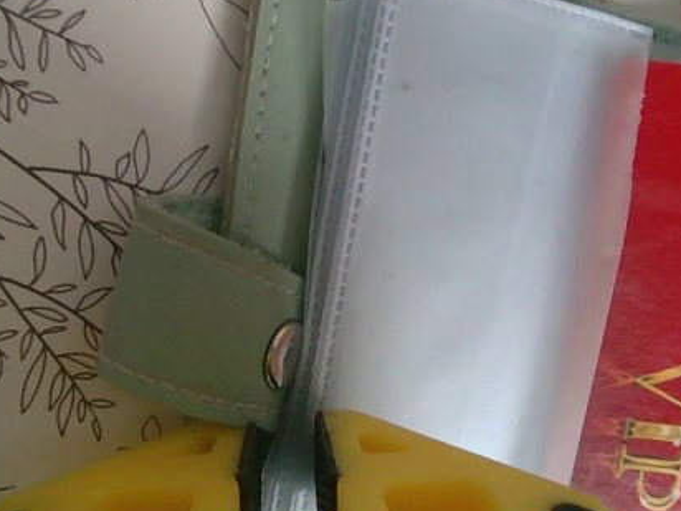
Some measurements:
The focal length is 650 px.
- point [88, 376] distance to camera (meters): 0.086
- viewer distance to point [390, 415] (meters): 0.101
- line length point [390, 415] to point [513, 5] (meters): 0.064
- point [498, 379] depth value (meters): 0.111
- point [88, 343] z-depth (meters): 0.085
